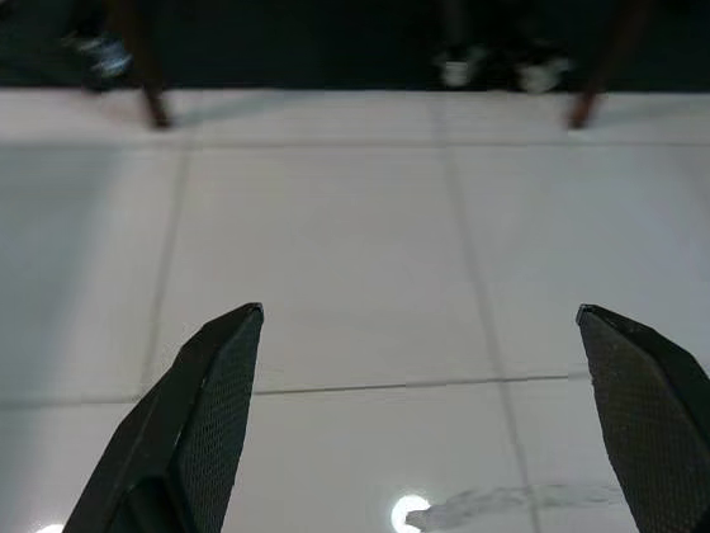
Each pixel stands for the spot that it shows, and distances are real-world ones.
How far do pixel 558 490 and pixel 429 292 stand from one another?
337mm

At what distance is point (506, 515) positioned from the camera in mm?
649

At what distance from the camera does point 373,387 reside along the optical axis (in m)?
0.750

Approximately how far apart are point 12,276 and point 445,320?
2.332ft

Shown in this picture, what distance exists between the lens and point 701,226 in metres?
0.928

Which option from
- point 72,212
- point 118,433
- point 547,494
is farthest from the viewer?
point 72,212

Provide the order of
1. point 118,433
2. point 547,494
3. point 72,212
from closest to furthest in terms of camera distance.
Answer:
point 118,433
point 547,494
point 72,212

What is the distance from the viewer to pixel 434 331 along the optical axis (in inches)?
31.68

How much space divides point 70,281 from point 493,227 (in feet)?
2.381

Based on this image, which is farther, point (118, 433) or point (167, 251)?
point (167, 251)

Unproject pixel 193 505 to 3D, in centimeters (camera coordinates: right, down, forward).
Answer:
(-2.3, 3.4, 7.4)

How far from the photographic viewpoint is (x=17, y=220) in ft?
2.965

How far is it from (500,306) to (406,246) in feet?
0.613

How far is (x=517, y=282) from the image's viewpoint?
2.817 feet

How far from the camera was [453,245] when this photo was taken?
89.6cm

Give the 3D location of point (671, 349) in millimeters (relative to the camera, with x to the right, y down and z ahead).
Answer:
(54, 14, 86)

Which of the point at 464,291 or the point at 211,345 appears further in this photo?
the point at 464,291

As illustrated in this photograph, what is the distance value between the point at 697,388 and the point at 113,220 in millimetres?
961

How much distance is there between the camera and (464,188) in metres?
0.976

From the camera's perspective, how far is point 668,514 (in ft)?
0.252

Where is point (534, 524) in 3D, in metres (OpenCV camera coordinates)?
(0.226, 0.323, 0.644)

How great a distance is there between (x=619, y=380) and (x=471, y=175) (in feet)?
3.099

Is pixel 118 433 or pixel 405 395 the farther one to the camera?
pixel 405 395
